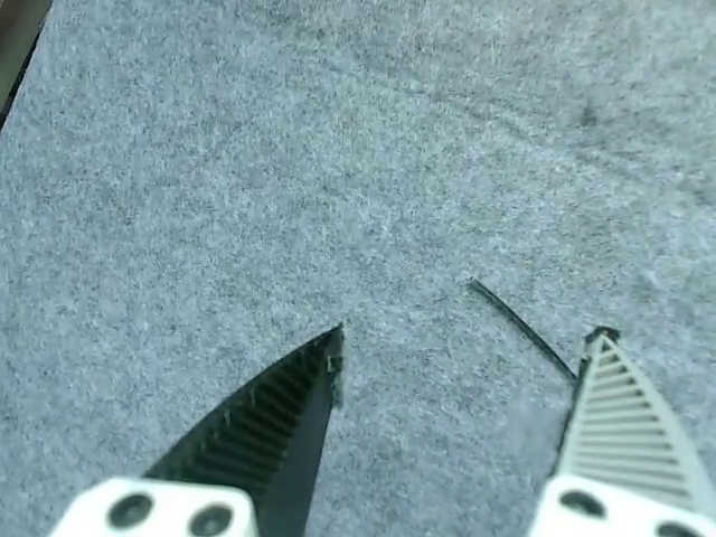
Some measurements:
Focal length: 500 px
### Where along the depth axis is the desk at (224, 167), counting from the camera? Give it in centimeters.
It's 22.0 cm away.

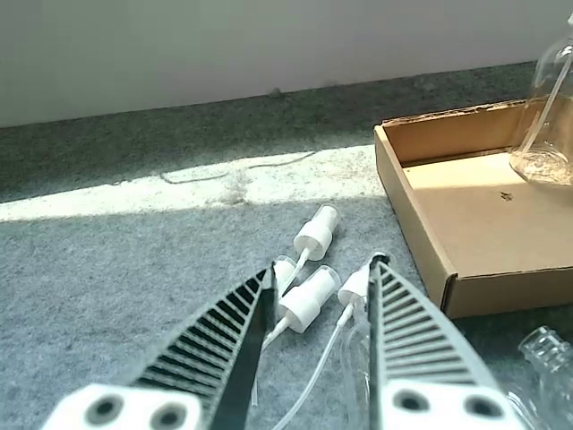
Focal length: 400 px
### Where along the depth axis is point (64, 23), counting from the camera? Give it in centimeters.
It's 41.1 cm away.

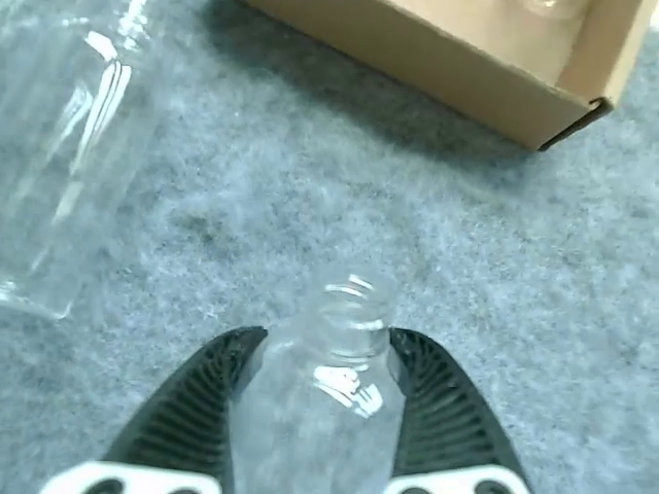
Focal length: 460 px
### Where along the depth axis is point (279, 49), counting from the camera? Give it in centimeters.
It's 18.6 cm away.

